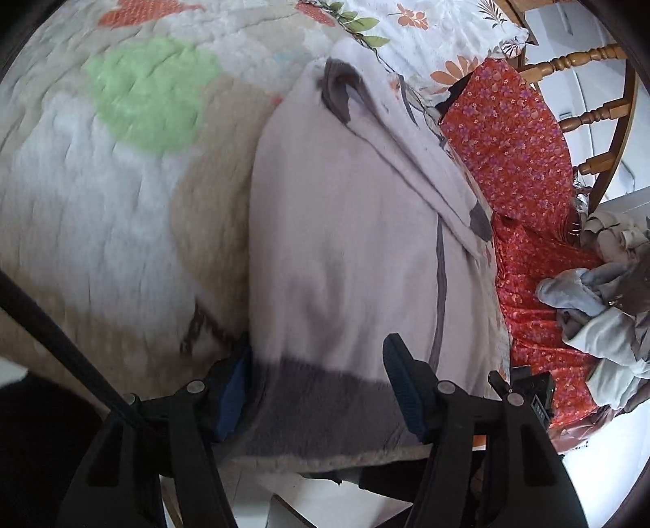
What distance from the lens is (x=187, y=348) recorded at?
9.1 cm

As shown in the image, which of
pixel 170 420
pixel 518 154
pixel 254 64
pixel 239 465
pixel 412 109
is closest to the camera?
pixel 170 420

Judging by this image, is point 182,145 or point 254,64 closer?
point 182,145

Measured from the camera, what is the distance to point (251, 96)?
0.420 feet

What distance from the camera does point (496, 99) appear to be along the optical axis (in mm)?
416

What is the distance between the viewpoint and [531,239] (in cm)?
67.2

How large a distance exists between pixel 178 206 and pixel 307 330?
0.09 meters

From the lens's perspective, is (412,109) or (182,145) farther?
(412,109)

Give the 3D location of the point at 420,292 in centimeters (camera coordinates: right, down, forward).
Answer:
(8.7, 1.8, 20.7)

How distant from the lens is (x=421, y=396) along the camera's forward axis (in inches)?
2.79

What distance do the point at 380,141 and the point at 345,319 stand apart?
190 mm

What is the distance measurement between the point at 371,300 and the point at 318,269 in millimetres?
48

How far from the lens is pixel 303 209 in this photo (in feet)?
0.45

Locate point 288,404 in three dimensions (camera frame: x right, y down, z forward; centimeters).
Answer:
(-1.7, 6.8, 11.4)

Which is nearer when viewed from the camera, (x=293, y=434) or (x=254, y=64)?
(x=293, y=434)

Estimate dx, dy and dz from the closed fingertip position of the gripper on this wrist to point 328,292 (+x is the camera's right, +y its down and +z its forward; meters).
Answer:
(0.004, -0.024, 0.007)

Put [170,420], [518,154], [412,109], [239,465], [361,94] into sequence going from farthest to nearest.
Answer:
1. [518,154]
2. [412,109]
3. [361,94]
4. [239,465]
5. [170,420]

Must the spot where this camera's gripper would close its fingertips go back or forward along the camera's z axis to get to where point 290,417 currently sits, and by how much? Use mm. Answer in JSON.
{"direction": "back", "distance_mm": 18}

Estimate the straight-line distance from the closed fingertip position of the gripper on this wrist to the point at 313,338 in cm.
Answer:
0.5

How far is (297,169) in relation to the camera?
13.8 cm

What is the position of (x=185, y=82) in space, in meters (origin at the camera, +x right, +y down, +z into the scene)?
(-0.077, -0.107, 0.094)

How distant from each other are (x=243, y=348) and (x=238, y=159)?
9.3cm

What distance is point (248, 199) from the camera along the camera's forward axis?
118 mm

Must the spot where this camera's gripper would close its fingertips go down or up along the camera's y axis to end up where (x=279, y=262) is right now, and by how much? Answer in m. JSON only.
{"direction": "up", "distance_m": 0.039}

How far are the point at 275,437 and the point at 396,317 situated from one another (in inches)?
4.67

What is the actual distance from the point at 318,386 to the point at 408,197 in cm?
20.3

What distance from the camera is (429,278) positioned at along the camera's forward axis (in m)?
0.23
